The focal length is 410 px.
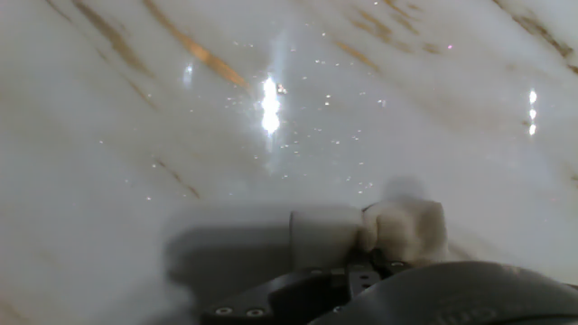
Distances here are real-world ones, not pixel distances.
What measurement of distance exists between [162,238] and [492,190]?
18.1cm

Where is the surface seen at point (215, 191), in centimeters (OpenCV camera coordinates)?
(-4.1, 1.4, 20.9)

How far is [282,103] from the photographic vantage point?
21.5 cm

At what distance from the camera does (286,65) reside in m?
0.216

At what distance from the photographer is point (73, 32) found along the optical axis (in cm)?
20.1

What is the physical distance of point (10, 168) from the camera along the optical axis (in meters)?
0.195

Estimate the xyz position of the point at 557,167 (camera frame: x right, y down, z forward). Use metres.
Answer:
(0.152, 0.002, 0.237)

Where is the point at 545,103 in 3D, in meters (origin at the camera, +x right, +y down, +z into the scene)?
(0.145, -0.035, 0.237)

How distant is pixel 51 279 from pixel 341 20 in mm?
196

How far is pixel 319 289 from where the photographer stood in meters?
0.127

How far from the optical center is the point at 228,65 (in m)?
0.211

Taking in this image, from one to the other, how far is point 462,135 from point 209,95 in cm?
14.0

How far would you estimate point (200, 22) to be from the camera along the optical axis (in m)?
0.210

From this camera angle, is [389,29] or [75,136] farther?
[389,29]

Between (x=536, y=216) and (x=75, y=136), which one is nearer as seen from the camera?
(x=75, y=136)

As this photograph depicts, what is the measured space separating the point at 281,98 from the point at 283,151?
2.8 cm

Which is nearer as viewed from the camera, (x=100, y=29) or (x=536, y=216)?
(x=100, y=29)

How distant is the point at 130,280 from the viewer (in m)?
0.202

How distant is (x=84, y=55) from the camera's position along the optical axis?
20.1cm

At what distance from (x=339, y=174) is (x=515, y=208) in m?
0.104

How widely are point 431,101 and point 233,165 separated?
0.114 meters
